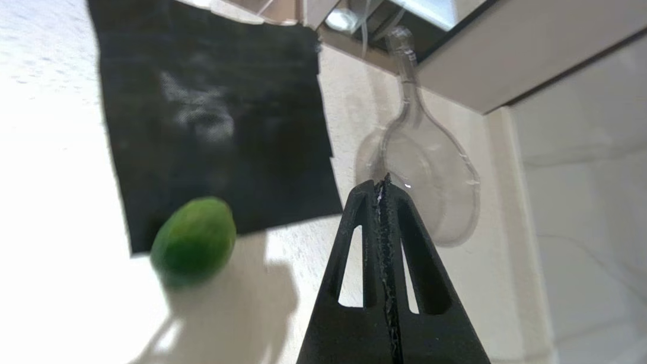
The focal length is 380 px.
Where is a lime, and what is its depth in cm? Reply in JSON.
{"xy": [194, 240], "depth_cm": 31.6}
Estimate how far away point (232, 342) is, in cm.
38.0
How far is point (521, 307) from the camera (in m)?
0.659
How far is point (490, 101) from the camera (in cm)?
80.1
